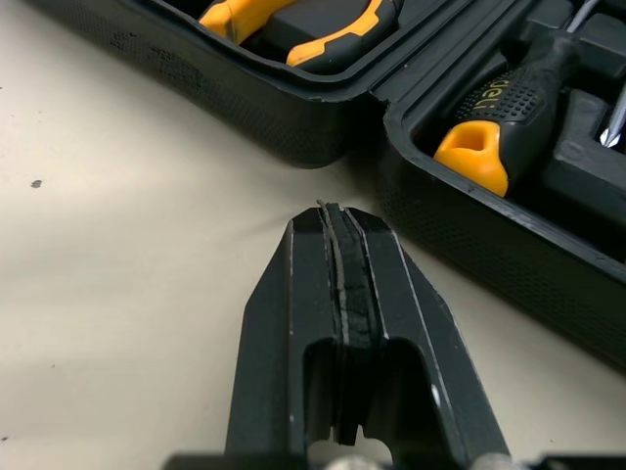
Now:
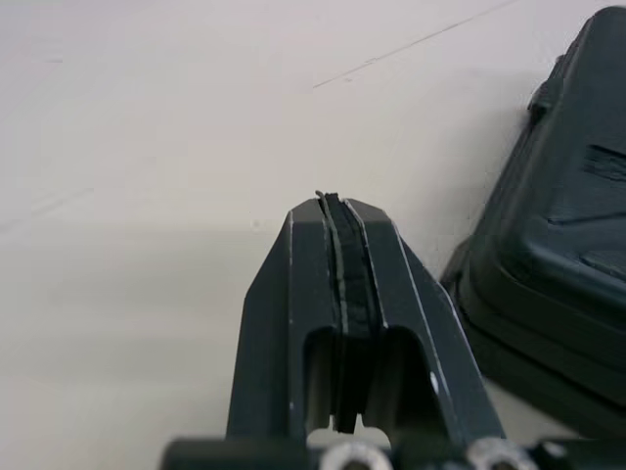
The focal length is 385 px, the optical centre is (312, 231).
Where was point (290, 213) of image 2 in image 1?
on the gripper
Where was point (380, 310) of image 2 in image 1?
on the gripper
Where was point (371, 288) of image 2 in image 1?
on the gripper
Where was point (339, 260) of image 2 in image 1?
on the gripper
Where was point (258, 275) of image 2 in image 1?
on the gripper
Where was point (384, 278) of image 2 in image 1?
on the gripper
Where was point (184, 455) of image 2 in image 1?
on the gripper
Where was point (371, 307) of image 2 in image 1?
on the gripper
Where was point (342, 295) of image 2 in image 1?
on the gripper
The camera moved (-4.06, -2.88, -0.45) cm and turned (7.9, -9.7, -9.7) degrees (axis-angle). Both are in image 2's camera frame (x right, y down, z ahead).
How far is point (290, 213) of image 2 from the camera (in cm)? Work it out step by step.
In image 1: it moves with the camera, so can't triangulate
Depth by eye ≈ 7.5 cm
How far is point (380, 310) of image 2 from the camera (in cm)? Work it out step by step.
In image 1: it moves with the camera, so can't triangulate
Depth by eye ≈ 5.7 cm
